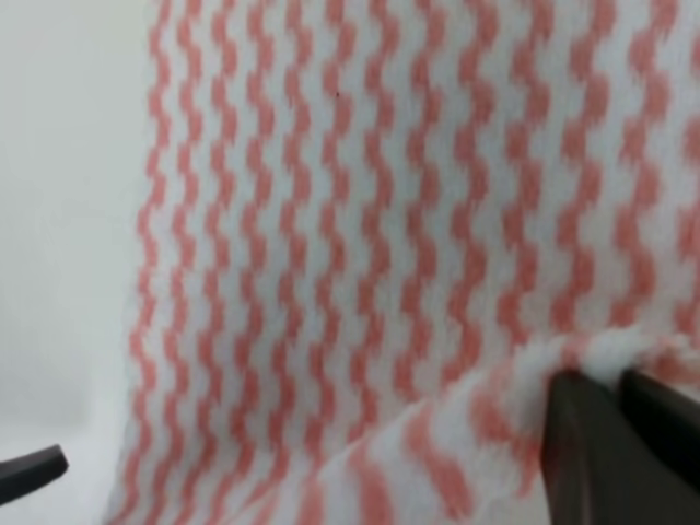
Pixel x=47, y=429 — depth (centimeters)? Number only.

25.5

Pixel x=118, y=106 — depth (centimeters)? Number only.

24.5

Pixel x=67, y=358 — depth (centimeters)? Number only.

25.2

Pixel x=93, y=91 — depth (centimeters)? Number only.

25.2

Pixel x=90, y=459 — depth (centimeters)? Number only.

24.4

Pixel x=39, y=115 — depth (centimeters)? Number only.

26.6

